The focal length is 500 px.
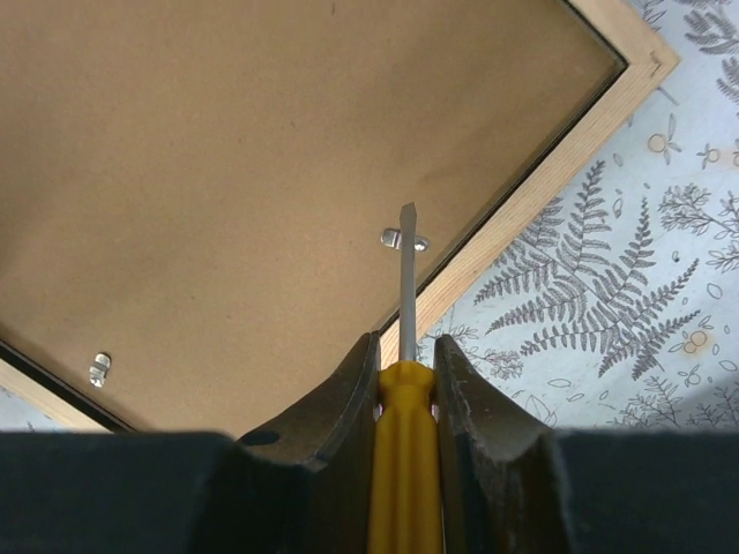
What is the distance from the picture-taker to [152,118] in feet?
0.774

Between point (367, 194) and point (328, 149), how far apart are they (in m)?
0.027

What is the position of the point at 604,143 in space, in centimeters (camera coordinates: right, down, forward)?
(10.2, -5.8, 20.9)

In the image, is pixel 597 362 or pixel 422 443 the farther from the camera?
pixel 597 362

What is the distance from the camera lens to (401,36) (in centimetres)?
21.4

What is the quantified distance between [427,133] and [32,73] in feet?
0.590

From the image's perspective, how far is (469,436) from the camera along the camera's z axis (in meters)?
0.071

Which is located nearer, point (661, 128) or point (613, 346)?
point (661, 128)

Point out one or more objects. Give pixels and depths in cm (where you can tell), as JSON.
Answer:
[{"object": "small metal retaining clip", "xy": [395, 239]}, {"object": "yellow-handled screwdriver", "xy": [407, 462], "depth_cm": 10.2}]

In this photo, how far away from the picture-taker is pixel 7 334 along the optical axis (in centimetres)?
28.1

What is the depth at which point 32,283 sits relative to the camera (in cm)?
27.0

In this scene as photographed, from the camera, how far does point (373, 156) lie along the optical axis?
0.230 m

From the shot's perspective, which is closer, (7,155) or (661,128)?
(661,128)

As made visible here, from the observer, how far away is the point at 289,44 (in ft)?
0.721

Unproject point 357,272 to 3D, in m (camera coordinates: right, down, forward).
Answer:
(-0.005, -0.002, 0.248)

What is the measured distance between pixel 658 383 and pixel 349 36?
9.28 inches

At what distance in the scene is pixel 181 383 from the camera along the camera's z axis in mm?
278

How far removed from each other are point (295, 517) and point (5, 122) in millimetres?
269
